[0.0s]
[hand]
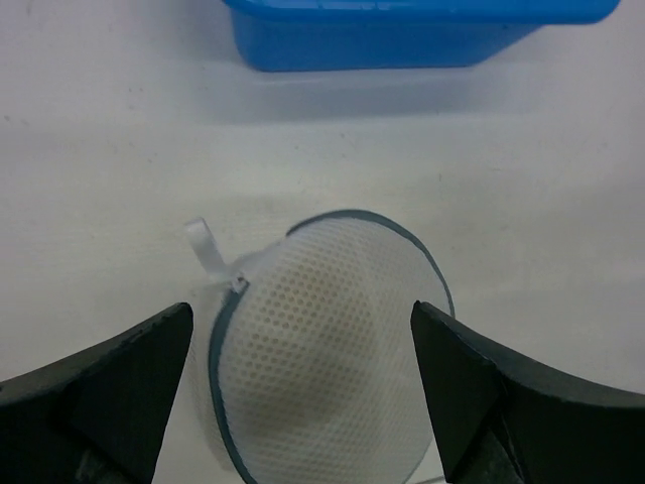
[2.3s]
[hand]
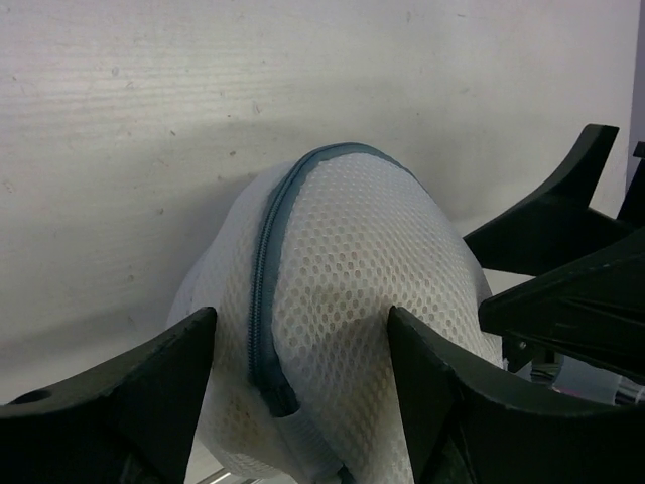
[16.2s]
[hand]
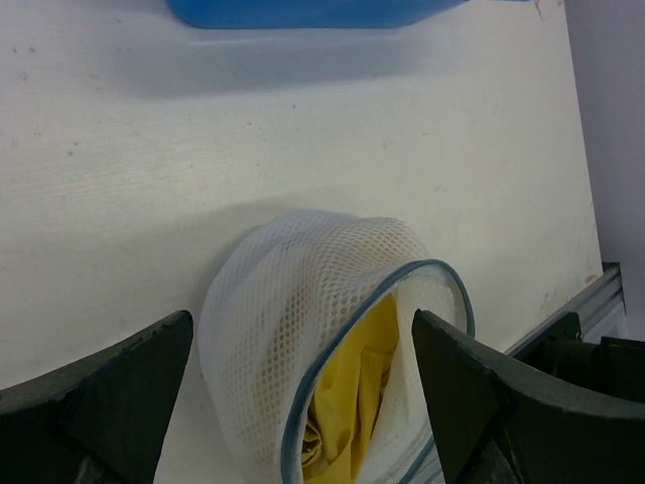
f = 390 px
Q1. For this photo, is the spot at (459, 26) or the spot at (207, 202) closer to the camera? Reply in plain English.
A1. Of the spot at (207, 202) and the spot at (459, 26), the one nearer the lens is the spot at (207, 202).

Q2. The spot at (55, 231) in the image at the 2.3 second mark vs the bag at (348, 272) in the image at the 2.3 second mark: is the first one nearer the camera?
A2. No.

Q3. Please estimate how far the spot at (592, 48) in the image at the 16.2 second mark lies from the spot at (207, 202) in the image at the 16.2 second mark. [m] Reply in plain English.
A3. The spot at (592, 48) in the image at the 16.2 second mark and the spot at (207, 202) in the image at the 16.2 second mark sit about 0.70 m from each other.

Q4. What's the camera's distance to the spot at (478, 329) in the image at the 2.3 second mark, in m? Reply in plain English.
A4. The depth of the spot at (478, 329) in the image at the 2.3 second mark is 0.18 m.

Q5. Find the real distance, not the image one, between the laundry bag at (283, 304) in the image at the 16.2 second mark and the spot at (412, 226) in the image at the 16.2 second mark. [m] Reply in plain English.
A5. The distance of the laundry bag at (283, 304) in the image at the 16.2 second mark from the spot at (412, 226) in the image at the 16.2 second mark is about 0.23 m.

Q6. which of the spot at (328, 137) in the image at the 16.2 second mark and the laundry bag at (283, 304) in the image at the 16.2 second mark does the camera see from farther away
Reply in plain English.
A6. Comparing how far the spot at (328, 137) in the image at the 16.2 second mark and the laundry bag at (283, 304) in the image at the 16.2 second mark are from the camera, the farther is the spot at (328, 137) in the image at the 16.2 second mark.

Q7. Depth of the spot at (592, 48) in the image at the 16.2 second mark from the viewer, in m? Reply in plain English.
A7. In camera coordinates, the spot at (592, 48) in the image at the 16.2 second mark has a depth of 0.64 m.

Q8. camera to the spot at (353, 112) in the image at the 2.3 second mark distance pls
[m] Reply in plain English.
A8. The distance from the camera to the spot at (353, 112) in the image at the 2.3 second mark comes out to 0.26 m.

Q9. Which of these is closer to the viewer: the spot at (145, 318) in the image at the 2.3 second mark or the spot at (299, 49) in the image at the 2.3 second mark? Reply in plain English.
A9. In the depth comparison of the spot at (145, 318) in the image at the 2.3 second mark and the spot at (299, 49) in the image at the 2.3 second mark, the closer one is the spot at (145, 318) in the image at the 2.3 second mark.

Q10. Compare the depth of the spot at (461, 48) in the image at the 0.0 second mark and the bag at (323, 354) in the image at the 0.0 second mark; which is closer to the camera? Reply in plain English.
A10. The nearer to the camera, of the spot at (461, 48) in the image at the 0.0 second mark and the bag at (323, 354) in the image at the 0.0 second mark, is the bag at (323, 354) in the image at the 0.0 second mark.

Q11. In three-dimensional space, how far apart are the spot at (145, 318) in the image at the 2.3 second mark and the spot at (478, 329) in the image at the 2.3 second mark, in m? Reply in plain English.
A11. The direct distance between the spot at (145, 318) in the image at the 2.3 second mark and the spot at (478, 329) in the image at the 2.3 second mark works out to 0.17 m.

